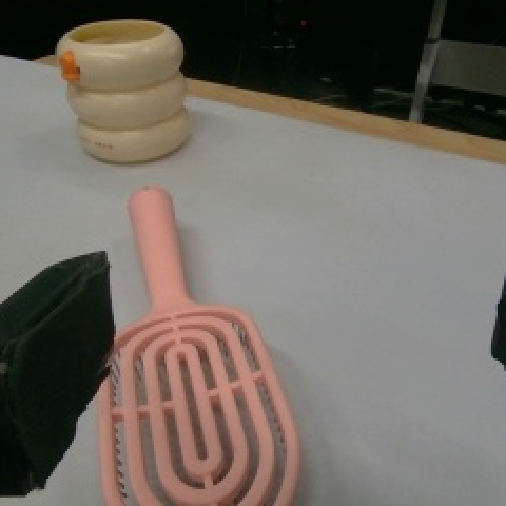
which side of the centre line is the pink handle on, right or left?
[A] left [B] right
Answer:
A
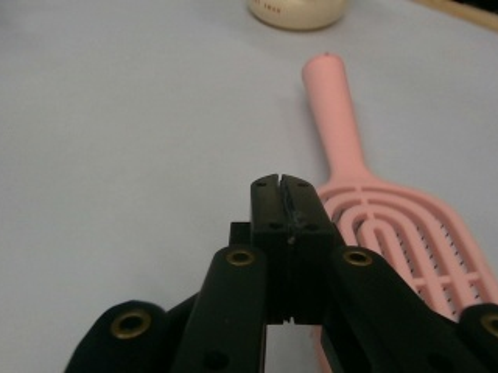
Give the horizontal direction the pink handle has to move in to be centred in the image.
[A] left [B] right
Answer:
A
